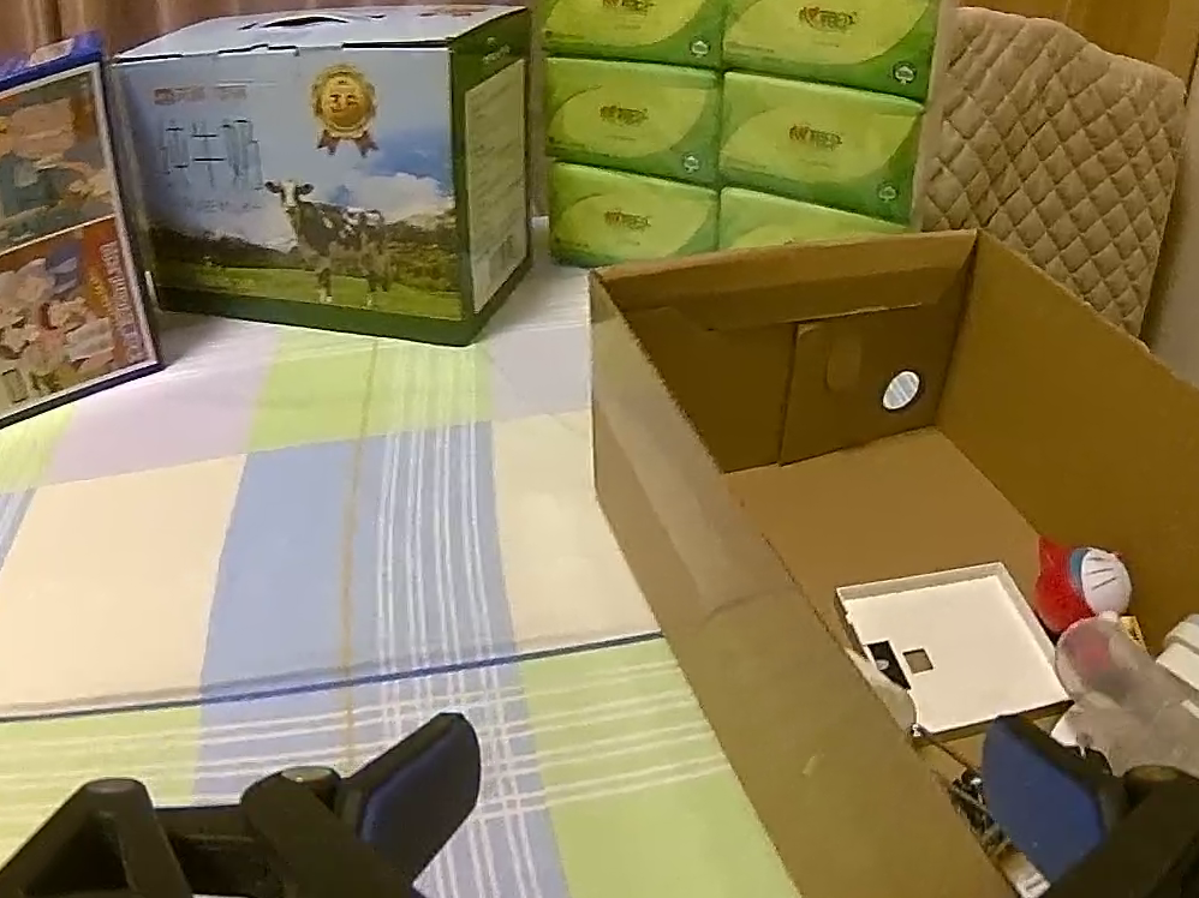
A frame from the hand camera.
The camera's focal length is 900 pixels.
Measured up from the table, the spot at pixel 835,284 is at eleven centimetres.
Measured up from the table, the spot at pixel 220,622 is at zero centimetres.
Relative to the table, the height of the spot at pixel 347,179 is eleven centimetres.
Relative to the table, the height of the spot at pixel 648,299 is eleven centimetres.
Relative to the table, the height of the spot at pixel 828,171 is eleven centimetres.
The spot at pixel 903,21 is twenty-two centimetres above the table.
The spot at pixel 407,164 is twelve centimetres above the table.
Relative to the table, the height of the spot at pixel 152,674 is zero centimetres.
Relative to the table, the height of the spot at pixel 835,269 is twelve centimetres.
